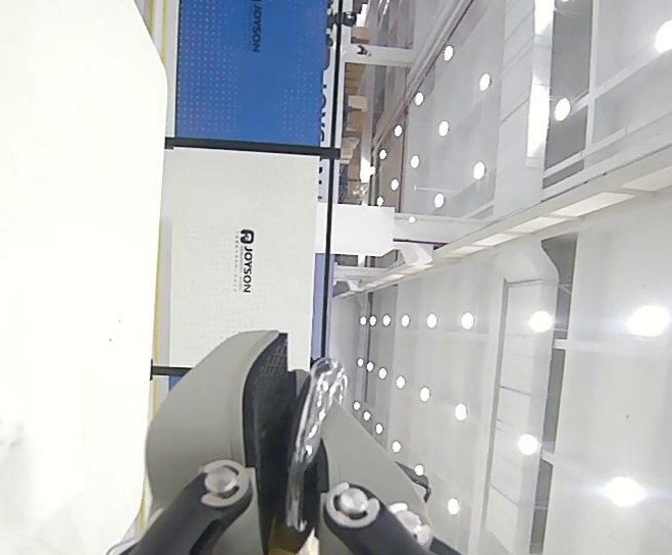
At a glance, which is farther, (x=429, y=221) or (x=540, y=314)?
(x=429, y=221)

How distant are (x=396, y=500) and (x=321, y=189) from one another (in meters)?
3.076

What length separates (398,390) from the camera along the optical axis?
7.808 m

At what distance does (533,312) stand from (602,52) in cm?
271.0

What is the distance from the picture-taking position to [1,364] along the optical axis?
0.868ft

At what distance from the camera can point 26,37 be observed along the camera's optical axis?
29.3cm

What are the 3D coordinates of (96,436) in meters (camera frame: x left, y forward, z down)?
(0.230, 0.431, 0.148)

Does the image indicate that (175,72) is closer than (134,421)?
No

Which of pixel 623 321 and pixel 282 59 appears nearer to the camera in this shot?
pixel 282 59

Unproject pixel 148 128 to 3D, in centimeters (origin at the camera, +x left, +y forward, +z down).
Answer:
(21.0, 57.0, -16.5)

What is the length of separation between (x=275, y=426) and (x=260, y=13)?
10.887 feet

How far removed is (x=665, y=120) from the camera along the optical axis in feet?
15.171

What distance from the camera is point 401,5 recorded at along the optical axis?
8.094 meters

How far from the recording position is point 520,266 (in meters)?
6.320

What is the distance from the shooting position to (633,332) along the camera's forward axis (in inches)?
185.48

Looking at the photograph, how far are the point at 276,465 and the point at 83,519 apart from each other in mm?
403

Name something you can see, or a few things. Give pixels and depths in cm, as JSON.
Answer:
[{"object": "silver shackle", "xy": [322, 403], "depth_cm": 11.3}]

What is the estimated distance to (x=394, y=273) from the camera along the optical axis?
25.526 feet
